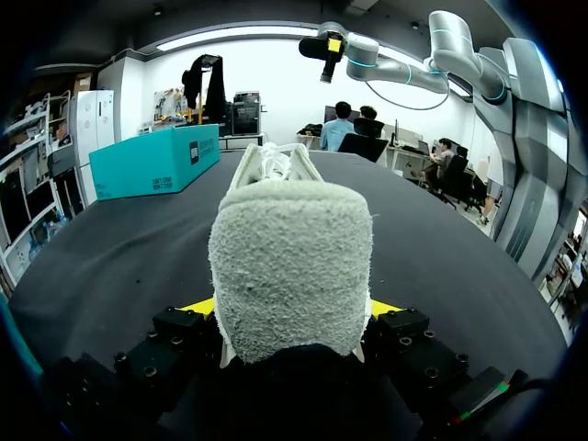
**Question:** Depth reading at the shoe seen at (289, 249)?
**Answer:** Somewhere near 0.2ft.

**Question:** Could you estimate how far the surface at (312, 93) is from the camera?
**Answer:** Somewhere near 8.3ft.

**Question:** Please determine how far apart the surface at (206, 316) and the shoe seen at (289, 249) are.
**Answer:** Roughly 0.2ft in a straight line.

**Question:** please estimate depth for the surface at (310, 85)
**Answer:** Somewhere near 8.1ft.

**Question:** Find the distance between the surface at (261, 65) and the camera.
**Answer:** I'd say 7.3ft.

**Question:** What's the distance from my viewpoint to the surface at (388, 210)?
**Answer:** Roughly 1.1ft from the viewpoint.

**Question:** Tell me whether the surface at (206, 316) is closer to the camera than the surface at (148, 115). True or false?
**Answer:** True.

